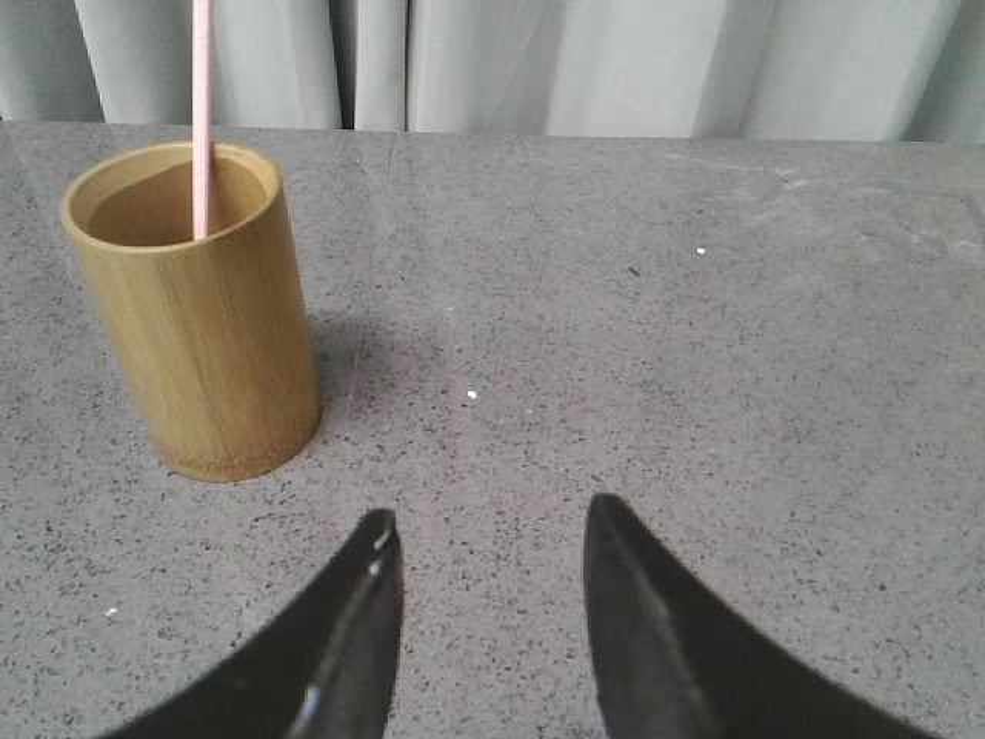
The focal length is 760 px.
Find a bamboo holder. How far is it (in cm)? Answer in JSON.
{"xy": [202, 308], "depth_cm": 27.9}
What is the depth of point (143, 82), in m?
0.597
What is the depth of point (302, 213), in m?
0.520
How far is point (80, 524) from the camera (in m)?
0.328
